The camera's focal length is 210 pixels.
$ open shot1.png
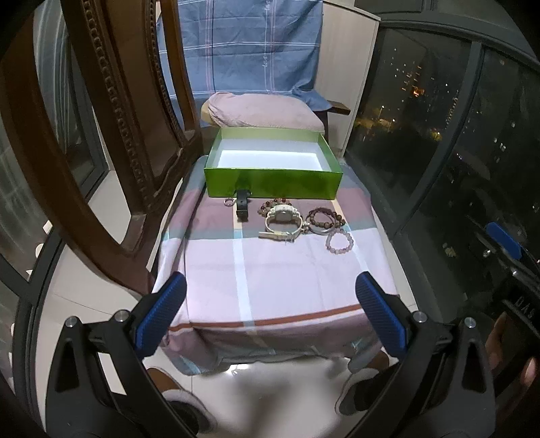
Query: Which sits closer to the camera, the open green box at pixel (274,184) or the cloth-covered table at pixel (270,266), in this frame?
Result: Looks like the cloth-covered table.
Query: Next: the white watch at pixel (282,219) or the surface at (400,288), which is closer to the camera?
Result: The nearer one is the white watch at pixel (282,219).
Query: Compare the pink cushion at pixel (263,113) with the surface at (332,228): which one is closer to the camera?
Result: That's the surface at (332,228).
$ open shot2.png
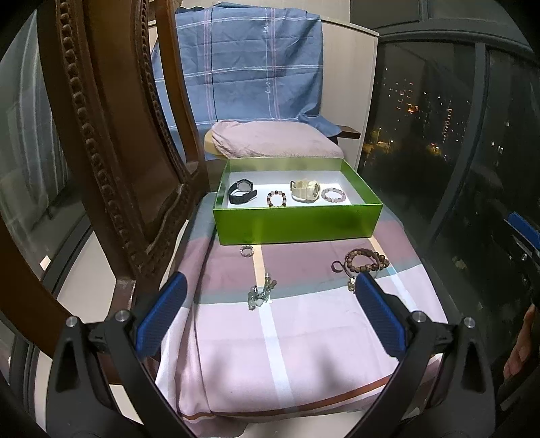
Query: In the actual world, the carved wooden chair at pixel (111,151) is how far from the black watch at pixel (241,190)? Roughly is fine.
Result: That's roughly 33 cm.
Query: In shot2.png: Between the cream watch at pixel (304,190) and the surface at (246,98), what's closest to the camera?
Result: The cream watch at pixel (304,190) sits closer.
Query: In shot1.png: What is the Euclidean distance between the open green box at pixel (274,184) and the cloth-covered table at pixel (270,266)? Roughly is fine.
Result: Just about 17 cm.
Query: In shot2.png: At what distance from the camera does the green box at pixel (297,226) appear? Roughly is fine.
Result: Around 32 cm.
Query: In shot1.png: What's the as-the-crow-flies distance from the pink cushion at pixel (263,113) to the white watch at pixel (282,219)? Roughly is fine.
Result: About 39 cm, straight-line.
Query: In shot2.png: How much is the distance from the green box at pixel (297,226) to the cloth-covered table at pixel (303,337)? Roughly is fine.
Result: About 17 cm apart.
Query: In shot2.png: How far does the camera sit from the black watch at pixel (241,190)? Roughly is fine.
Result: I'd say 47 cm.
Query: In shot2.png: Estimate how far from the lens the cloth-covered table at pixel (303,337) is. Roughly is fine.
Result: Roughly 21 cm from the viewpoint.
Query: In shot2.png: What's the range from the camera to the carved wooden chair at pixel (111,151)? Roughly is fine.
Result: 14 cm.
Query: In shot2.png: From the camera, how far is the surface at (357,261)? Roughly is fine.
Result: I'd say 31 cm.
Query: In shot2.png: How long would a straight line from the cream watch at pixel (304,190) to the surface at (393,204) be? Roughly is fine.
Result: I get 88 cm.
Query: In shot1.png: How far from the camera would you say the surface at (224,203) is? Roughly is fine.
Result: 41 cm, roughly.
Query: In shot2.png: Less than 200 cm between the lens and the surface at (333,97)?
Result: yes
